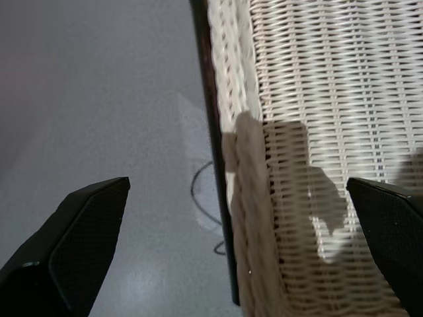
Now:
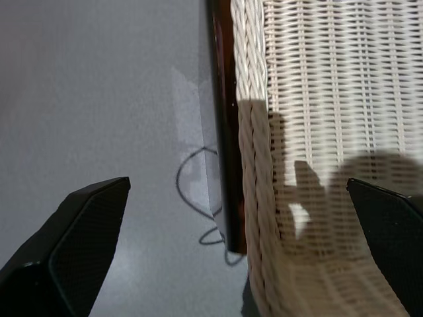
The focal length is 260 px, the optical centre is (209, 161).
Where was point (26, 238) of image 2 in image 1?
hidden
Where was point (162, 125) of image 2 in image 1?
[171, 153]
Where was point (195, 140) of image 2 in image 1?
[205, 166]
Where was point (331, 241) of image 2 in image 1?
[344, 291]
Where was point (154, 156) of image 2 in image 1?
[164, 184]
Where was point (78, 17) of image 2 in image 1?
[87, 53]
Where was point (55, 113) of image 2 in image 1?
[68, 146]
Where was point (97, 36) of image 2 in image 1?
[105, 70]
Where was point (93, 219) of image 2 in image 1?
on the gripper
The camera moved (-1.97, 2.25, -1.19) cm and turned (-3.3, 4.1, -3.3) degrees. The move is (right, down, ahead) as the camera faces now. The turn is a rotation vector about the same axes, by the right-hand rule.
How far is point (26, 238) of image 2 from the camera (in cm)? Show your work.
In image 1: hidden, so can't triangulate
Depth ≈ 63.3 cm
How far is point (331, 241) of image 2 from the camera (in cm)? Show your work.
In image 1: (344, 291)
Lens distortion: small
Without the rotation = (344, 291) rotated by (3.3, -4.1, 3.3) degrees = (311, 276)
Parallax in y = 276 - 241 = 35 px
Pixels from centre = 276 - 161 = 115 px
Depth = (focal length × move down - pixels from centre × move ahead) / parallax = (260 × 2.25 - 115 × (-1.19)) / 35 = (585 - (-136.85)) / 35 = 721.85 / 35 = 20.6 cm
